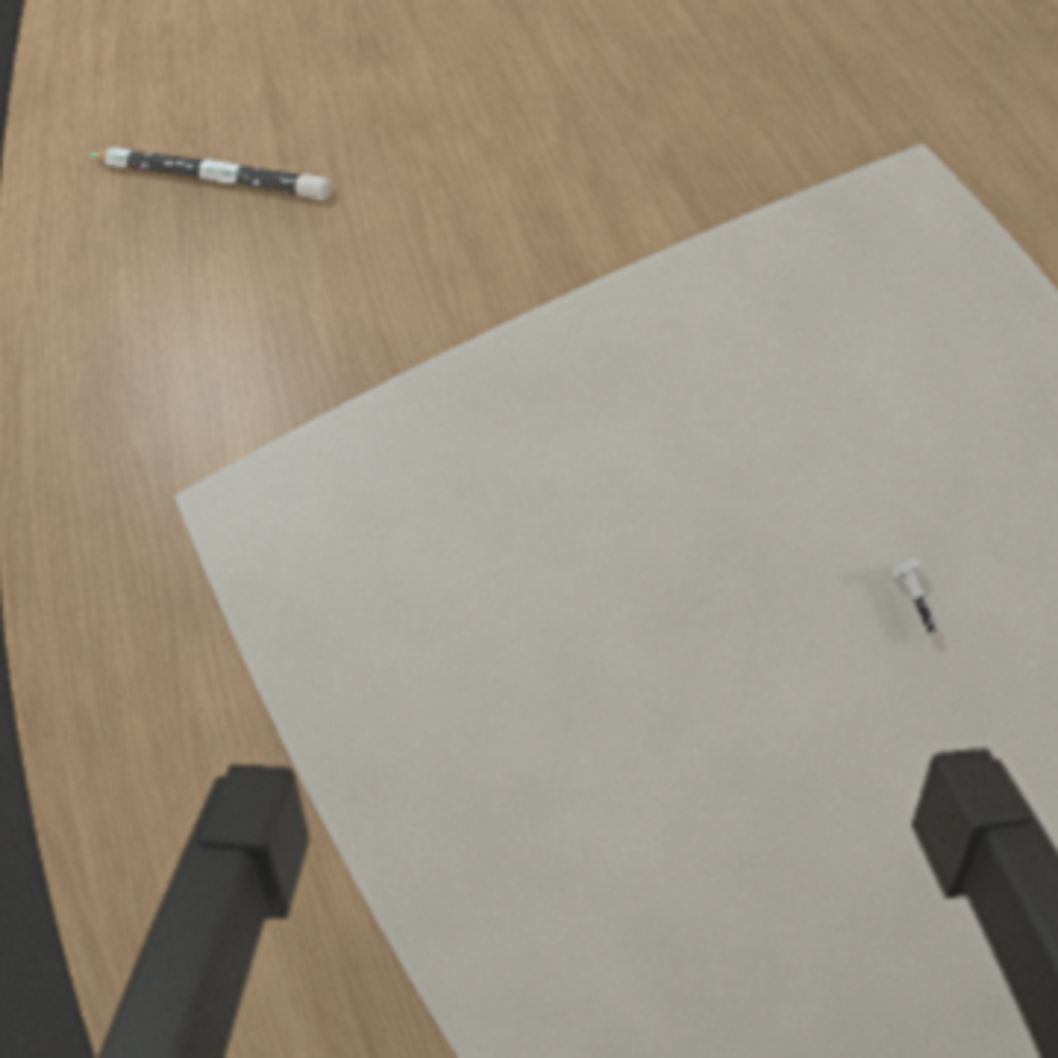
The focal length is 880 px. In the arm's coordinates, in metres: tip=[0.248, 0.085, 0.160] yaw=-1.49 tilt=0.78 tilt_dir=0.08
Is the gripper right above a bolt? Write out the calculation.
Bolt: at (915, 592)
Going straight down, the gripper lands at: (578, 828)
Error right in the picture ~ 0.127 m
Error up in the picture ~ 0.079 m
Picture right, in the arm's axes = (cos(yaw), sin(yaw)) = (cos(-1.49), sin(-1.49)) = (0.081, -0.997)
Picture up, in the arm's axes = (-sin(yaw), cos(yaw)) = (0.997, 0.081)
Move = error right * picture right + error up * picture up = 0.127 * (0.081, -0.997) + 0.079 * (0.997, 0.081) = (0.089, -0.120) m
Target = tip + move = (0.248, 0.085) + (0.089, -0.120) = (0.337, -0.035) m
Distance to move = sqrt(0.089**2 + (-0.120)**2) = 0.149 m
Lined up (within 0.02 m)? 0.149 >= 0.02, so no
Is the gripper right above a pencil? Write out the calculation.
Pencil: at (218, 171)
Going straight down, the gripper lands at: (578, 828)
Error right in the picture ~ -0.167 m
Error up in the picture ~ 0.291 m
Picture right, in the arm's axes = (cos(yaw), sin(yaw)) = (cos(-1.49), sin(-1.49)) = (0.081, -0.997)
Picture up, in the arm's axes = (-sin(yaw), cos(yaw)) = (0.997, 0.081)
Move = error right * picture right + error up * picture up = -0.167 * (0.081, -0.997) + 0.291 * (0.997, 0.081) = (0.277, 0.190) m
Target = tip + move = (0.248, 0.085) + (0.277, 0.190) = (0.525, 0.275) m
Distance to move = sqrt(0.277**2 + 0.190**2) = 0.336 m
Lined up (within 0.02 m)? 0.336 >= 0.02, so no
